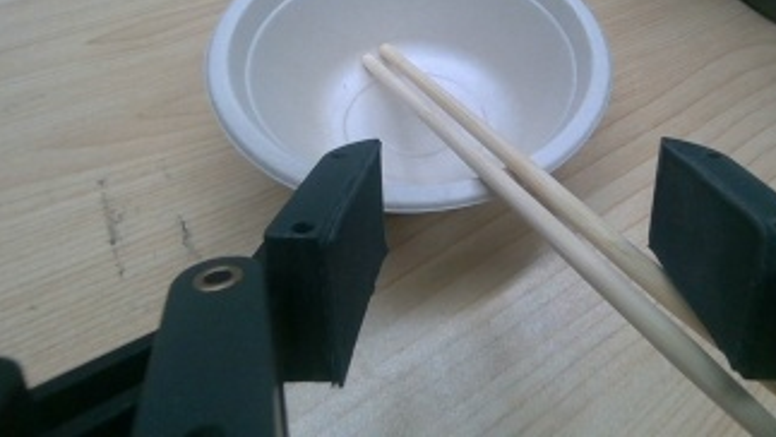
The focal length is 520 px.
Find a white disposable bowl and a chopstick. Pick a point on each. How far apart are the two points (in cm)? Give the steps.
White disposable bowl: at (481, 18), depth ≈ 21.2 cm
Chopstick: at (570, 250), depth ≈ 10.0 cm
Difference across the image ≈ 7.4 cm
Depth difference = 21.2 − 10.0 = 11.2 cm
Distance = √(difference across the image² + depth difference²) = √(7.4² + 11.2²) = 13.4 cm
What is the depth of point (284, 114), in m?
0.180
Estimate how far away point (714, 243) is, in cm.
8.4
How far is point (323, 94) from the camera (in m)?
0.198
